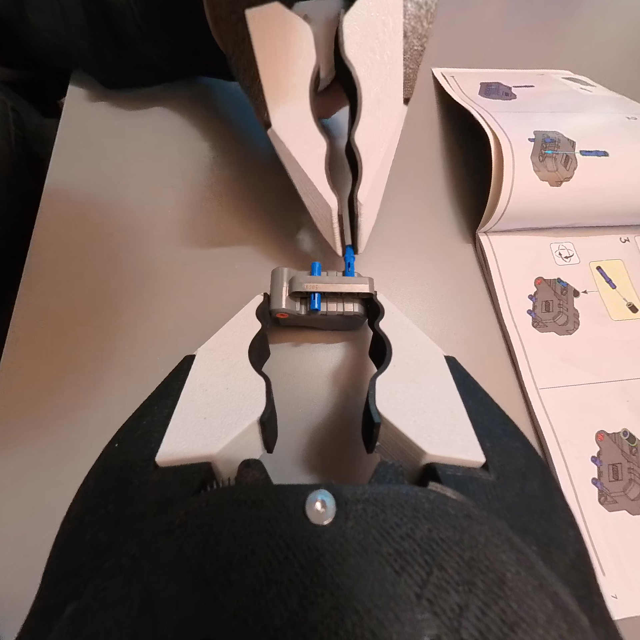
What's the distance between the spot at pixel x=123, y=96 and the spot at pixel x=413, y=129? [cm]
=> About 23.4 centimetres.
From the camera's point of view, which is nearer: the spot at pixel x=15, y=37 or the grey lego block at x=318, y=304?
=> The grey lego block at x=318, y=304.
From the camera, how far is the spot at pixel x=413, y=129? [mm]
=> About 213 millimetres.
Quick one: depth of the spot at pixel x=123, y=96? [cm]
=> About 21.6 centimetres.
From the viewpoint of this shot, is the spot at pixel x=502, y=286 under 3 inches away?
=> Nope.
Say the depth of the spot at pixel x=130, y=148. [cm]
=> About 19.8 centimetres.
